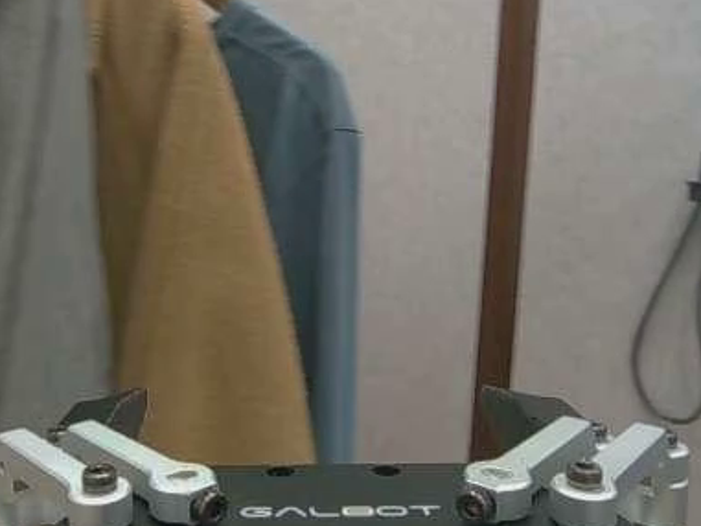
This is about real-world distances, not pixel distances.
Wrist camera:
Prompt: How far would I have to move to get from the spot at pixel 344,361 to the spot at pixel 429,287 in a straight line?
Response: 1.39 metres.

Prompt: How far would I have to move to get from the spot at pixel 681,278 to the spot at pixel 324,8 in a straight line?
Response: 1.13 metres.

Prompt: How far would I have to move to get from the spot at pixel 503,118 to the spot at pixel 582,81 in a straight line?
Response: 0.83 metres.

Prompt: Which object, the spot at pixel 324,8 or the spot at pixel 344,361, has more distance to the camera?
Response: The spot at pixel 324,8.

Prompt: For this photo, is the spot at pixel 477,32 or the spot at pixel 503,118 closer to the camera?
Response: The spot at pixel 503,118.

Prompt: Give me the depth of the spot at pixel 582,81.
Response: 1.67 metres.

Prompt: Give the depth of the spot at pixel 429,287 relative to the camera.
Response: 1.89 metres.

